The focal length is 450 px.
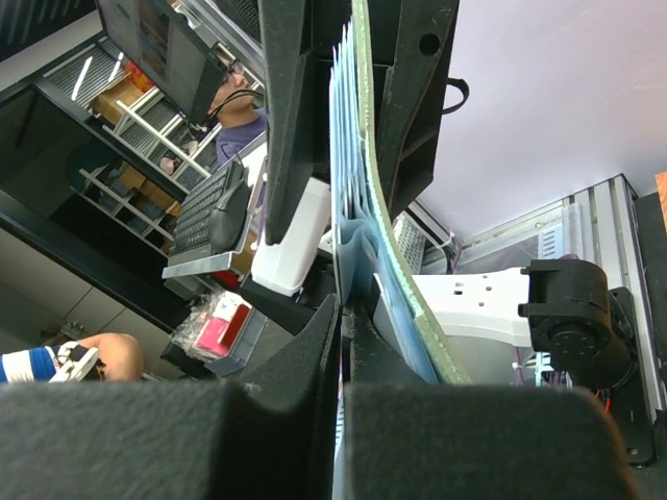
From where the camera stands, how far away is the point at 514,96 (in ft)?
1.94

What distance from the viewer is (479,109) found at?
24.48 inches

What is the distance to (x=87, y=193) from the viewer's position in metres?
4.30

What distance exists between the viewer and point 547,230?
0.66 meters

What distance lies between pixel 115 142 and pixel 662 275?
4.46 metres

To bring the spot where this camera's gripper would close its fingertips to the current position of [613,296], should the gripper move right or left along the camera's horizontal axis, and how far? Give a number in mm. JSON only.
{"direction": "right", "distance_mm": 321}

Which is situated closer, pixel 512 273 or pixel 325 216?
pixel 325 216

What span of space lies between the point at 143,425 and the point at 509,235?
2.465 ft

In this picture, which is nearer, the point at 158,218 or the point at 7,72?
the point at 7,72

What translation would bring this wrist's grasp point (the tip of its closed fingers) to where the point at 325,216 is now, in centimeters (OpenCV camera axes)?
(-1.0, -4.8, 24.1)

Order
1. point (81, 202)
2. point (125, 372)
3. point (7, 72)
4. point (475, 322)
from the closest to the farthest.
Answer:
point (475, 322)
point (125, 372)
point (7, 72)
point (81, 202)

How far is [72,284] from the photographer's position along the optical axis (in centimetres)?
383.7

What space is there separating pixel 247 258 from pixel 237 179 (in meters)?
0.14

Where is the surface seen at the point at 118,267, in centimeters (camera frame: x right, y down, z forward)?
(-189.5, 15.1, 408.7)

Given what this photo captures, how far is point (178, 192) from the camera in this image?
435.3 centimetres

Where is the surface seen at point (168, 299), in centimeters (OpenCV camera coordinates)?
(-153.2, 46.1, 429.0)

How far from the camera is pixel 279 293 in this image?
1.573 feet

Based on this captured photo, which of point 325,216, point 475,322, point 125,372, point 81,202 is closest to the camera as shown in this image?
point 325,216

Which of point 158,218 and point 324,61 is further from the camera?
point 158,218

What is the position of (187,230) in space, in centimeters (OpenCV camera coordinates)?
(-25.0, -3.3, 79.0)

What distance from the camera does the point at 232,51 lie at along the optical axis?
2.159 feet

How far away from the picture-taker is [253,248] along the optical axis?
566mm

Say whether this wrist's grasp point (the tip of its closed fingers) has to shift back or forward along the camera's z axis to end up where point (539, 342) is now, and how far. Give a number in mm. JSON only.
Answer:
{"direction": "forward", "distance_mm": 251}

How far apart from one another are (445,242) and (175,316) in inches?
152.41

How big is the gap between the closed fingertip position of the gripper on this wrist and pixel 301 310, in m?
0.34

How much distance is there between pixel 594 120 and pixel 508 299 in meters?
0.34

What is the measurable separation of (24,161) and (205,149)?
151.3cm
